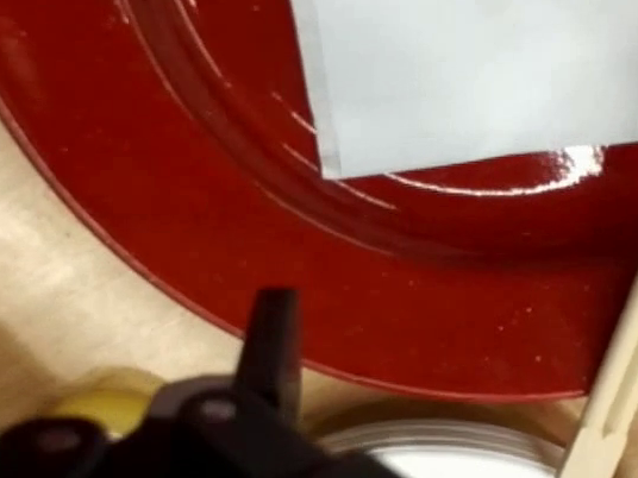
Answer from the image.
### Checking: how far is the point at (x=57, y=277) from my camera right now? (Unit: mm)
250 millimetres

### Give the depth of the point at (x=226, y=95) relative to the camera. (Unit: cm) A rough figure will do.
21 centimetres

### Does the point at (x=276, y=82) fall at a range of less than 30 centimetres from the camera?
Yes

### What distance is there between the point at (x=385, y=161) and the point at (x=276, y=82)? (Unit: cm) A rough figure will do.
3 centimetres

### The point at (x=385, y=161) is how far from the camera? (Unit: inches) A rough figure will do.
9 inches

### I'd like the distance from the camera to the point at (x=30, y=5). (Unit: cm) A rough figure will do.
19 centimetres

